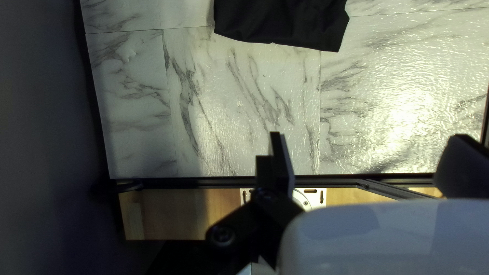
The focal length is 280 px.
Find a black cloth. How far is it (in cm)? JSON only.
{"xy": [299, 23], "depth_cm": 48.9}
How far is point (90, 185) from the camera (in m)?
0.604
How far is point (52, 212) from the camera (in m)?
0.498
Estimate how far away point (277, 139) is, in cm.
13.6
